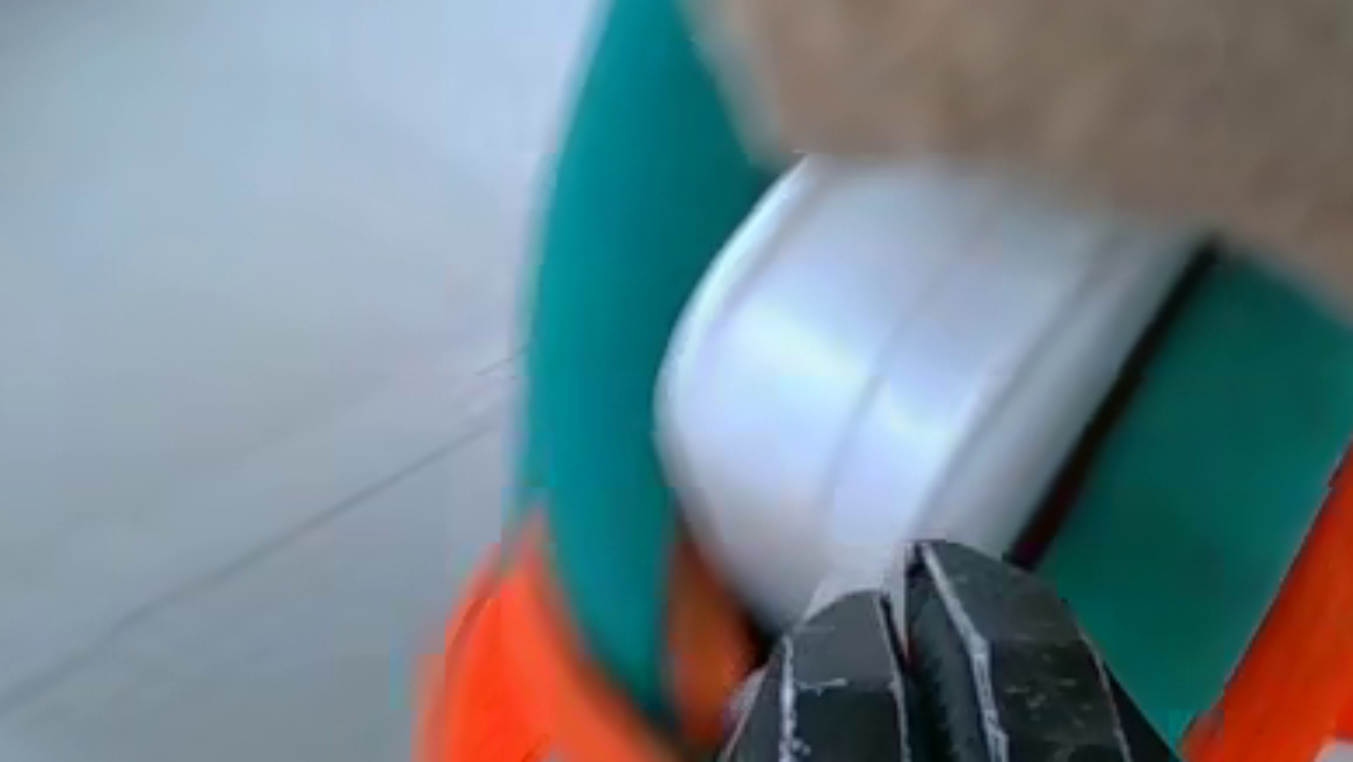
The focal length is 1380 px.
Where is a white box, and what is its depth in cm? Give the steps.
Pixel: (888, 387)
Endpoints: (714, 263), (1057, 476)
Span in the image = sqrt((1057 - 714)**2 + (476 - 263)**2) = 404 px
Physical span ~ 3.1 cm
Depth = focal length * physical span / span in the image = 1380 * 3.1 / 404 = 10.6 cm
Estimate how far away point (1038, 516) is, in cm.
10.9
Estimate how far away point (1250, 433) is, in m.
0.104
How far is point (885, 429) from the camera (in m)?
0.101
